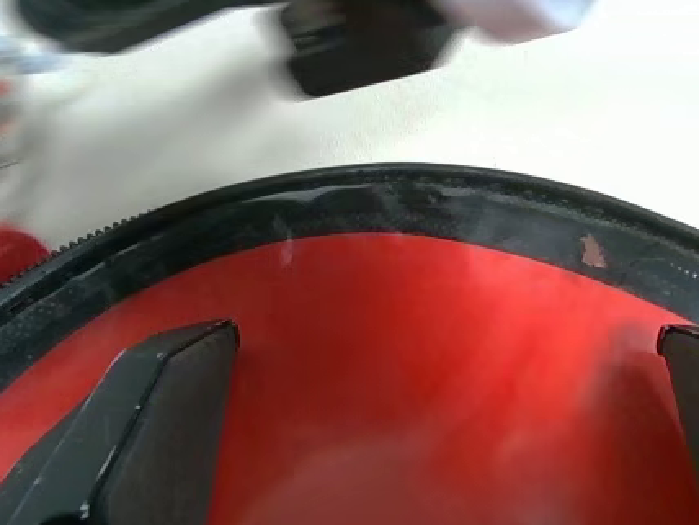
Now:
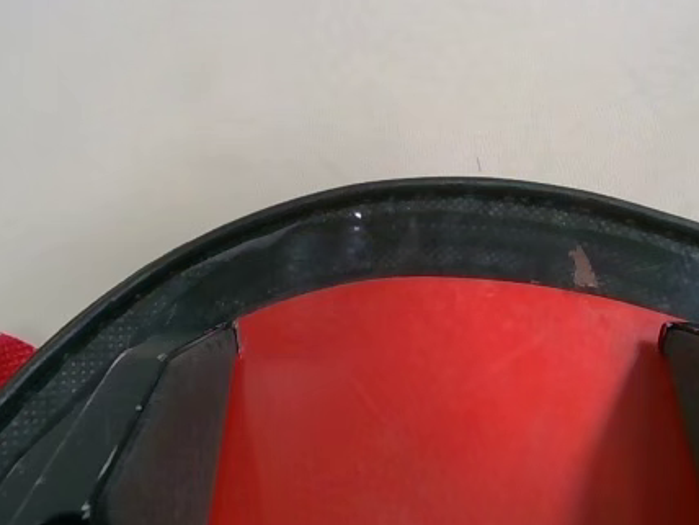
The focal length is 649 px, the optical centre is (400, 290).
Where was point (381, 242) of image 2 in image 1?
[404, 212]
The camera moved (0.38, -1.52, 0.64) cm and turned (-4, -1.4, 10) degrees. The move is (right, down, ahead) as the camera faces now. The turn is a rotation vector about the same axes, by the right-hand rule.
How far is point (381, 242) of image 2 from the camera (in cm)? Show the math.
Same point in image 1: (404, 212)
Lens distortion: small
Corrected for the turn = (404, 212) rotated by (4, 1.4, -10) degrees = (402, 165)
Shift in y = 165 - 242 = -77 px
Pixels from centre = 165 - 290 = -125 px
Depth = (focal length * move down - pixels from centre * move ahead) / shift = (649 * (-1.52) - (-125) * 0.64) / (-77) = (-986.48 - (-80)) / (-77) = -906.48 / (-77) = 11.8 cm
